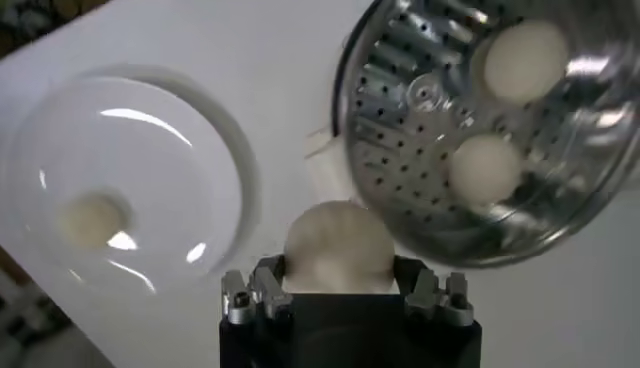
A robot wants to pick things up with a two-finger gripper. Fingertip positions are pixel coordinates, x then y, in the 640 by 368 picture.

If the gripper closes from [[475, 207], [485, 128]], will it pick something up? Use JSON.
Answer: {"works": true}

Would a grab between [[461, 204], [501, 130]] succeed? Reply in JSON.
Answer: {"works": true}

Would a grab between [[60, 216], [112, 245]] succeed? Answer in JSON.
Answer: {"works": true}

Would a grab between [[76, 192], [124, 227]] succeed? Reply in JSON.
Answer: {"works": false, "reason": "slips"}

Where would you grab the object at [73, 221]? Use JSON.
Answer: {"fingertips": [[67, 201], [113, 246]]}

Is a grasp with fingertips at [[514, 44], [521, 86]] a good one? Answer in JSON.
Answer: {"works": false, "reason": "too_narrow"}

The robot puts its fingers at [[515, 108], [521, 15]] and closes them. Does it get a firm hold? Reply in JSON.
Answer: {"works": true}

